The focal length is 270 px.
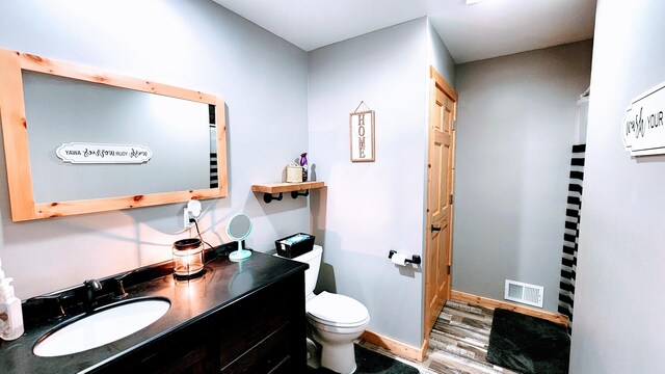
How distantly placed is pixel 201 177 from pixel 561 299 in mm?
3075

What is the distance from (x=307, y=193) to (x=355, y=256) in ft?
2.24

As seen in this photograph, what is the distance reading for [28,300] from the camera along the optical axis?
1.01 meters

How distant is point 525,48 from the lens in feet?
7.64

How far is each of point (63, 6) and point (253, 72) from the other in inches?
37.6

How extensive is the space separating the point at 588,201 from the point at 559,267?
1457mm

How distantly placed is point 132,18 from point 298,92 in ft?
3.92

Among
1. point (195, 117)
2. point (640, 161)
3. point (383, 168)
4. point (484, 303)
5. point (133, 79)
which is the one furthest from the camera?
point (484, 303)

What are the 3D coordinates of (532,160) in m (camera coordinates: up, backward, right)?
(0.24, -2.44, 1.82)

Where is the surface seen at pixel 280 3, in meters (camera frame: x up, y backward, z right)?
(1.13, -1.66, -0.32)

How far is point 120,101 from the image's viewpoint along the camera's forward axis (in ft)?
4.08

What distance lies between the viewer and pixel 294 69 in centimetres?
223

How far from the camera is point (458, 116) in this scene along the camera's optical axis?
2.73 meters

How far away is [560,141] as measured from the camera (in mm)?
2324

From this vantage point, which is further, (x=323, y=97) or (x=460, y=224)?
(x=460, y=224)

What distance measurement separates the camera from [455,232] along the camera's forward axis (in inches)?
111

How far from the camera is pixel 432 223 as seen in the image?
2.15 meters

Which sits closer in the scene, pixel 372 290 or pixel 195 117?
pixel 195 117

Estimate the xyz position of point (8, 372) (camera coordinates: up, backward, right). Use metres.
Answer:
(-0.52, -0.75, -0.91)

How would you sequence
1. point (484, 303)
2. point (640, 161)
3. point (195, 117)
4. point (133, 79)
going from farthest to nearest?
point (484, 303) > point (195, 117) > point (133, 79) > point (640, 161)

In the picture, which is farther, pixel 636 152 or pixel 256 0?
pixel 256 0

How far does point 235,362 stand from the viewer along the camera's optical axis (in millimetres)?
1157

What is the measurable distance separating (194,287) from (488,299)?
2.72m
